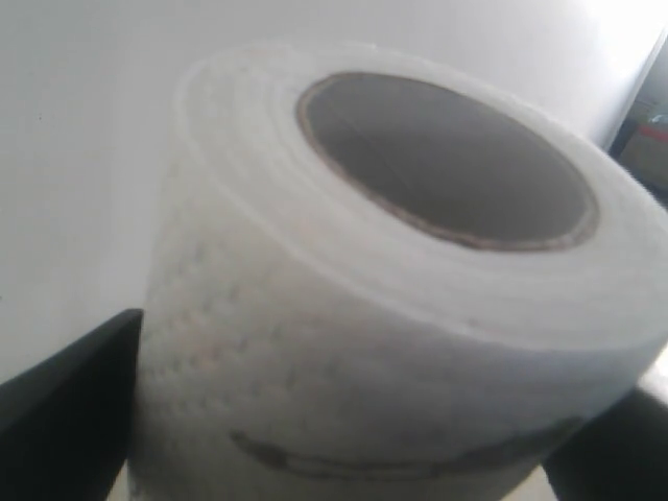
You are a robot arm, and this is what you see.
> How far does pixel <82, 288> sit from pixel <151, 117> in centimeters?
17.4 cm
> How far does pixel <144, 20> sit from pixel <586, 97> in centimeters?
148.7 cm
> How far does pixel <610, 138> sit from pixel <100, 136> in centimeters?
240.2 cm
> How much greater is the camera distance to pixel <82, 288> than to pixel <144, 20> in centimeters?
8.8 cm
> Which of pixel <610, 138> and pixel <100, 136> is at the front, depth-wise?
Pixel <100, 136>
> Determine whether pixel <152, 91> is located at a distance greater than 24 cm from the camera. Reply YES or NO.
YES
